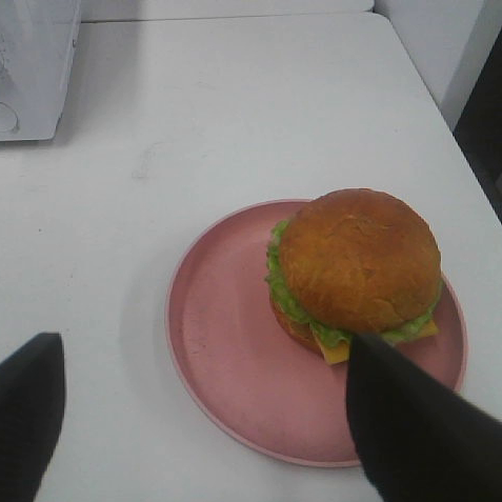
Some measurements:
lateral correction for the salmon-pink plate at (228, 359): right
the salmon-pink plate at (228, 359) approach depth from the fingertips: 21 cm
